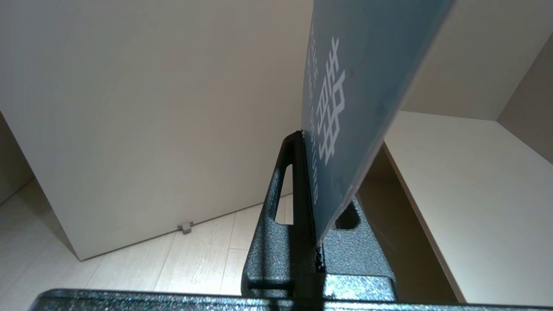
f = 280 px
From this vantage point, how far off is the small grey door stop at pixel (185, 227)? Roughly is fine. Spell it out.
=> Ninety-five centimetres.
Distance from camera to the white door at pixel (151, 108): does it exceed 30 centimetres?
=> Yes.
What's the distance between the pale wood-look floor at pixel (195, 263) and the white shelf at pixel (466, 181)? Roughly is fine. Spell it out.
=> Eighty centimetres.
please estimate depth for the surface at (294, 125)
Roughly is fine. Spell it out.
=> Ninety-four centimetres.
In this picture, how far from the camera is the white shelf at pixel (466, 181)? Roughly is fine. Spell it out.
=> Sixty-six centimetres.
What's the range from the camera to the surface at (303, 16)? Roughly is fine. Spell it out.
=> Seventy-four centimetres.
